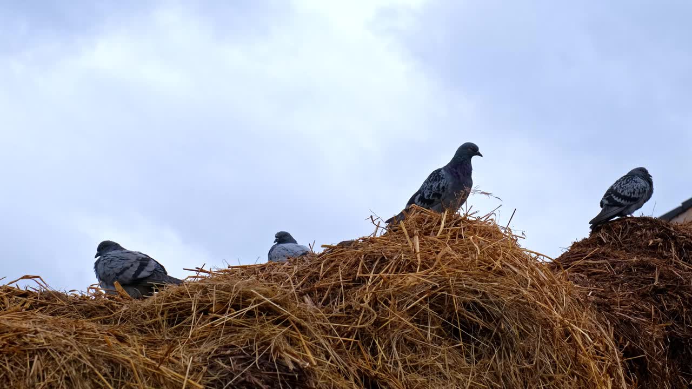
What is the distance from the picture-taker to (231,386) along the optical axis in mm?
2926

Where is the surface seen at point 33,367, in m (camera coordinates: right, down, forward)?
(-1.32, 0.73, 2.80)

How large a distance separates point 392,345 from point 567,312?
134 centimetres

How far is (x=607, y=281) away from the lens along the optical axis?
548cm

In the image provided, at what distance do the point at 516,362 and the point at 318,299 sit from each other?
3.87 feet

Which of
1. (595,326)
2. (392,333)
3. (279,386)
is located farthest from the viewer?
(595,326)

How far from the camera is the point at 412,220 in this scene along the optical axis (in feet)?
16.4

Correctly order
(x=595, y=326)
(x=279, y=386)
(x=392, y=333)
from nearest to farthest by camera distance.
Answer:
(x=279, y=386) → (x=392, y=333) → (x=595, y=326)

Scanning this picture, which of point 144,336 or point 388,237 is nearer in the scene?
point 144,336

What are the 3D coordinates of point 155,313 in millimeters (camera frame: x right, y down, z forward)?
(-1038, 649, 3623)

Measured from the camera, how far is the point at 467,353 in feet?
12.2

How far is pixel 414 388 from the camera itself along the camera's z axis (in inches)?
132

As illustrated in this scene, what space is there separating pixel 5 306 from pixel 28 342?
58.0 inches

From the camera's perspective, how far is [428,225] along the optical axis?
4.89m

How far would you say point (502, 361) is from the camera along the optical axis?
3.70 meters

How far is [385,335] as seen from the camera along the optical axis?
3.54 meters

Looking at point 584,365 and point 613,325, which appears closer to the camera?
point 584,365

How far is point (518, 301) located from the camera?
3891 millimetres

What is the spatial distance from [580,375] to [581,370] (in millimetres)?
42

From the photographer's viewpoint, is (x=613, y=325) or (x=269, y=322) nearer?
(x=269, y=322)

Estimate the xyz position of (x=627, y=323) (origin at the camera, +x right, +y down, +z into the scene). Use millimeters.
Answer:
(2027, 931, 4781)

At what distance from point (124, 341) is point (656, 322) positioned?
12.6 feet

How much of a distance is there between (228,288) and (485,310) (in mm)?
1464
